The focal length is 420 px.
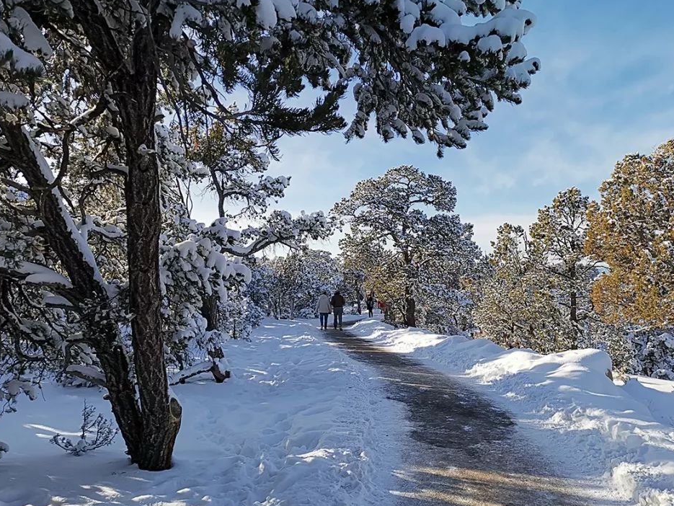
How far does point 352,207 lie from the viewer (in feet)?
72.4

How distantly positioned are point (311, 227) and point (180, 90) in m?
5.13

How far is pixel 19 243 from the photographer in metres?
4.15

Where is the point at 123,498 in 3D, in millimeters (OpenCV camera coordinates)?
(-2059, 2376, 4021)

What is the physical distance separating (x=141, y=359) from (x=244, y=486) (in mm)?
1717

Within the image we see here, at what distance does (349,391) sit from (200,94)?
6056 millimetres

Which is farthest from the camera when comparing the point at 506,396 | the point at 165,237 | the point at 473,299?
the point at 473,299

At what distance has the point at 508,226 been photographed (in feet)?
81.2

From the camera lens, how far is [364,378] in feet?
31.1

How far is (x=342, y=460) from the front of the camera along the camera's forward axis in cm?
473

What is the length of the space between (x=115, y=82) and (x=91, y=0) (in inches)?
29.7

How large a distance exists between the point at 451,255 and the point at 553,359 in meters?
12.3

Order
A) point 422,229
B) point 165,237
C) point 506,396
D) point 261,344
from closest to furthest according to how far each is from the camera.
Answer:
point 165,237, point 506,396, point 261,344, point 422,229

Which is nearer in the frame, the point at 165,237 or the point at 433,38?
the point at 433,38

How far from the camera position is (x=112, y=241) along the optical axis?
573 centimetres

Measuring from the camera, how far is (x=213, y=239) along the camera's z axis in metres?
6.78

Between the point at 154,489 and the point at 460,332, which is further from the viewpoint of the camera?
the point at 460,332

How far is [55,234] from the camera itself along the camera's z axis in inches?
174

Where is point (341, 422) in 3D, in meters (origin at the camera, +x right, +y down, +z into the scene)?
(0.07, 2.55, 6.21)

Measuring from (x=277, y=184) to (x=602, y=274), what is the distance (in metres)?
14.0

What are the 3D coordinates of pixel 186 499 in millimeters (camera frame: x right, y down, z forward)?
(-1447, 2380, 3989)

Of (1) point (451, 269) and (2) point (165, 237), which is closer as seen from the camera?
(2) point (165, 237)

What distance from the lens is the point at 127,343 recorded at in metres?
6.88
